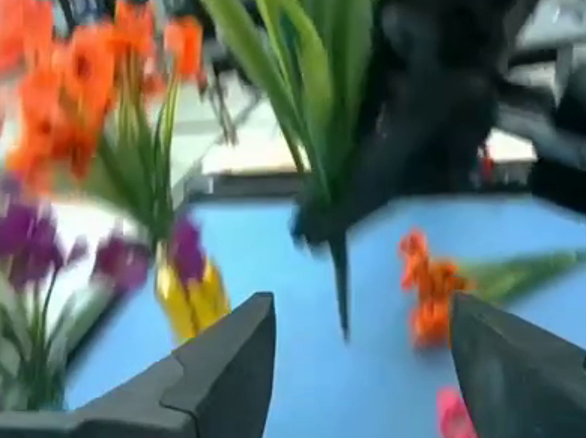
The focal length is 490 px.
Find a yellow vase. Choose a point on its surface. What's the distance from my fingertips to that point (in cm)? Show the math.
Where the fingertips would meet: at (364, 312), depth ≈ 11.0 cm
Yellow vase: at (193, 303), depth ≈ 45.2 cm
Ahead = object depth - fingertip depth = 45.2 - 11.0 = 34.2 cm
Right of the fingertips ≈ -12.8 cm
Down from the fingertips ≈ 5.1 cm
Distance = √(ahead² + right² + down²) = √(34.2² + (-12.8)² + 5.1²) = 36.9 cm
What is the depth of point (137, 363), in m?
0.508
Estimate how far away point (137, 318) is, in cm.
56.5
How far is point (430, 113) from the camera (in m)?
0.168
